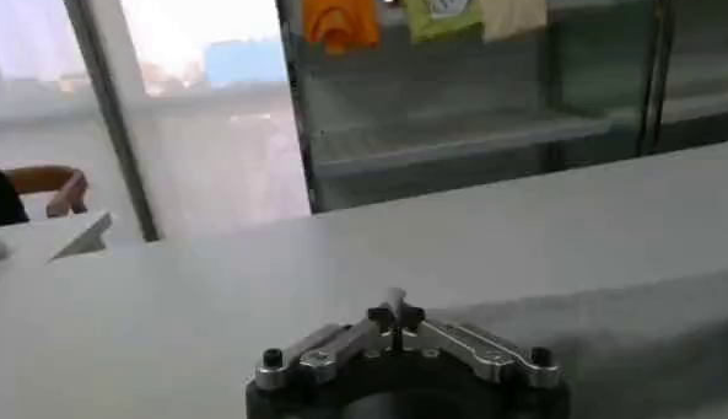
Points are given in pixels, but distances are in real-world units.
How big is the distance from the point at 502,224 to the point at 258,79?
1.350m

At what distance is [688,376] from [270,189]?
5.267 ft

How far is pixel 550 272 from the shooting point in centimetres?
36.5

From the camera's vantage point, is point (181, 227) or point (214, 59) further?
point (181, 227)

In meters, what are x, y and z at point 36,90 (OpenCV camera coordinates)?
(-1.218, -0.442, 1.514)

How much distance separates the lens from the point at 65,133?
1.572 m

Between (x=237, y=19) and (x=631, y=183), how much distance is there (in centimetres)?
143.7

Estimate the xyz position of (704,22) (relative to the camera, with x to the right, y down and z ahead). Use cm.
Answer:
(132.0, -72.4, 155.2)

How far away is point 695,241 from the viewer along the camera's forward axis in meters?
0.385

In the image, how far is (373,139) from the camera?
1.285m

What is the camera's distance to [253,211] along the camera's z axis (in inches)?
68.65

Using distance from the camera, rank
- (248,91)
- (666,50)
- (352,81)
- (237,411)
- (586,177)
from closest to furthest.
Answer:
(237,411)
(586,177)
(666,50)
(352,81)
(248,91)

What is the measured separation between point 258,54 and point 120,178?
2.461 feet

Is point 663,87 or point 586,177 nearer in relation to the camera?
point 586,177

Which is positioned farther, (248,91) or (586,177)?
(248,91)

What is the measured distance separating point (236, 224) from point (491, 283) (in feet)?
5.060

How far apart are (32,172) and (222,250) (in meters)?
1.388

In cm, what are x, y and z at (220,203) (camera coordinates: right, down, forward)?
(-60.6, -2.5, 171.7)

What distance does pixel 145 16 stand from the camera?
4.828ft

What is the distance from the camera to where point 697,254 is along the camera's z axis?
36.2 centimetres

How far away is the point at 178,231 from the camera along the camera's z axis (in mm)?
1737

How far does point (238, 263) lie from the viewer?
1.501 feet

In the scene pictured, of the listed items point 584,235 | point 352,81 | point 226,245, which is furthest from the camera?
point 352,81
